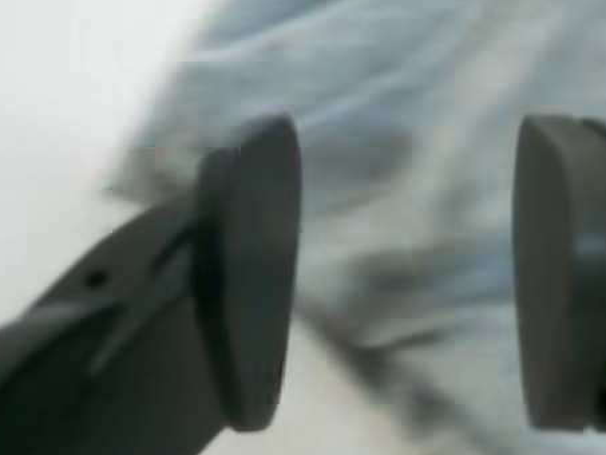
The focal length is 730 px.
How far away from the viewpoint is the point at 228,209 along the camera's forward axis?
96 mm

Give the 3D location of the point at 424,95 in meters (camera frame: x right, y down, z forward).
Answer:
(0.030, -0.033, 0.177)

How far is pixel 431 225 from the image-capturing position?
0.18 meters

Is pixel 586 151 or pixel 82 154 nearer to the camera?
pixel 586 151

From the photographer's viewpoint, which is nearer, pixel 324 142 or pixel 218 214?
pixel 218 214

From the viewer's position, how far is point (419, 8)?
184 mm

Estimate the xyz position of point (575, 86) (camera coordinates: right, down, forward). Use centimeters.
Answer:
(6.8, -3.5, 17.3)

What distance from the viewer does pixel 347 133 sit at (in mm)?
184

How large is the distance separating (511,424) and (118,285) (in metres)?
0.12

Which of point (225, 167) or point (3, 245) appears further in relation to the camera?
point (3, 245)

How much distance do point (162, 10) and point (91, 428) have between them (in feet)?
0.53

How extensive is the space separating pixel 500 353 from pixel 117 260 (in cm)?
11.4

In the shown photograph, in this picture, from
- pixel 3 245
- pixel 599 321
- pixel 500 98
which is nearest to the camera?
pixel 599 321

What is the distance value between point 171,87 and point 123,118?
1.8 cm

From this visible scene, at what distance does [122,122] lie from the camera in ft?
0.73

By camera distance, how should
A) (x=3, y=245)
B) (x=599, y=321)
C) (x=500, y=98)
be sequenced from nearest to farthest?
1. (x=599, y=321)
2. (x=500, y=98)
3. (x=3, y=245)

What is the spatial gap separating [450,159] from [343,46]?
41mm

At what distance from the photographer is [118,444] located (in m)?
0.08

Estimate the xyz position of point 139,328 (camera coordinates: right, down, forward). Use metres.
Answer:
(-0.017, 0.011, 0.084)

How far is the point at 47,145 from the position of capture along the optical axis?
232 mm

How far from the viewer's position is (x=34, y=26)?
0.23m

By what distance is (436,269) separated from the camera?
7.19 inches

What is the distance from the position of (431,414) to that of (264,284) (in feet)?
0.31
